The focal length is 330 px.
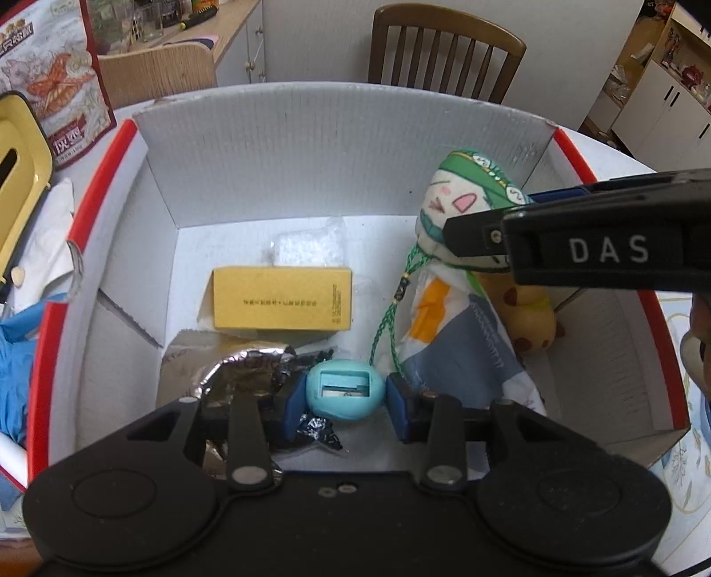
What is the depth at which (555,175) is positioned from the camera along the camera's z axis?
0.185m

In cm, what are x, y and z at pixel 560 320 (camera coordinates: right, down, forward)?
(14.8, 1.2, 19.8)

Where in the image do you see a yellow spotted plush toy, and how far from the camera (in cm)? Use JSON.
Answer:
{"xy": [533, 324], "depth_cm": 18.0}

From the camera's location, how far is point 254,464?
63 mm

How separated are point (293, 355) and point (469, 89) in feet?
3.507

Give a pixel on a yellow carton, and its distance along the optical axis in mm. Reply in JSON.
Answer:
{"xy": [282, 299], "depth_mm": 156}

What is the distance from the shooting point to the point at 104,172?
11.9 centimetres

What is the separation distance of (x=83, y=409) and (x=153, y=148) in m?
0.154

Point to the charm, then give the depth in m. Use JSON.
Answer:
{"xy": [458, 199], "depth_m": 0.146}

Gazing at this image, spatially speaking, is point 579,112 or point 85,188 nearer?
point 85,188

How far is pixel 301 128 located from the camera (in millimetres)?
176

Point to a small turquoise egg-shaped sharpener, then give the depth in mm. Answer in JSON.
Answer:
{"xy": [345, 391], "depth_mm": 149}

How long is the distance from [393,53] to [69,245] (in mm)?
966

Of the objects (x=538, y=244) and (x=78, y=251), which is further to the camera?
(x=78, y=251)

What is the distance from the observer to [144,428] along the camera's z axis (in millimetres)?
72

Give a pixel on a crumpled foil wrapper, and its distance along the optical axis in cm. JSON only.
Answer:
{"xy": [240, 375], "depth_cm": 13.8}

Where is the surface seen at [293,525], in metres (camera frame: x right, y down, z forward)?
(-0.009, 0.037, 0.046)

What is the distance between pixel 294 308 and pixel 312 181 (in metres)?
0.103

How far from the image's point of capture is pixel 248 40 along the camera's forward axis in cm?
51.4

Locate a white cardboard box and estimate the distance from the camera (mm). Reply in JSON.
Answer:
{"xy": [276, 146], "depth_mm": 185}

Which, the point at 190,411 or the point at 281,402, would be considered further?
the point at 281,402

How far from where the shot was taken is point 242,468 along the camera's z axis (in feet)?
0.199

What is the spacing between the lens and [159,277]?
0.191 m
